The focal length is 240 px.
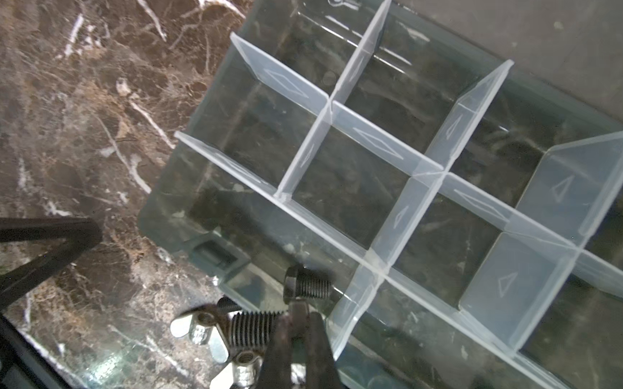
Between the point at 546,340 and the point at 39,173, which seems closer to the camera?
the point at 546,340

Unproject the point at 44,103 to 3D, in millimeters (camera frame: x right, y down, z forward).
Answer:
(-253, -80, 214)

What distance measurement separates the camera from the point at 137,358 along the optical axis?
0.681 ft

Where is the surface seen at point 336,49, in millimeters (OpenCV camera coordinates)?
(20, -109, 192)

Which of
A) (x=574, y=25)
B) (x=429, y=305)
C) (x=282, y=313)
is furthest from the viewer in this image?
(x=574, y=25)

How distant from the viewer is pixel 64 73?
21.3 centimetres

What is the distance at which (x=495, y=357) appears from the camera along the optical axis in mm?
185

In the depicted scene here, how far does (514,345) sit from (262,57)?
20.1cm

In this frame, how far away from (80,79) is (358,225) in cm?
28.0

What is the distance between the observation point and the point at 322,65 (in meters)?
0.194

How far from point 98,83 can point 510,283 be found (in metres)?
0.352

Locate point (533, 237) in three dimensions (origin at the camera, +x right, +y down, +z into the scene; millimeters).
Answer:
(128, 23, 149)

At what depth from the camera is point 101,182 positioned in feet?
0.689

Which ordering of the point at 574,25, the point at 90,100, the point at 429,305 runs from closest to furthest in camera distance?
the point at 429,305 → the point at 574,25 → the point at 90,100

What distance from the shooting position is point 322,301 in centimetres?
19.2

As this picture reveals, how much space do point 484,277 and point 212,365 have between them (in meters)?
0.219

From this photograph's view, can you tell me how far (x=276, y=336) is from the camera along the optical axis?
0.264 feet

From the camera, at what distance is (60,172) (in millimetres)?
213

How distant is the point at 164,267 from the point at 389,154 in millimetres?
204

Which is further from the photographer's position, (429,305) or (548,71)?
(548,71)

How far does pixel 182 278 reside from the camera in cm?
20.5

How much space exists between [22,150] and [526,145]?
431mm

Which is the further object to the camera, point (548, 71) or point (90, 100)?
point (90, 100)
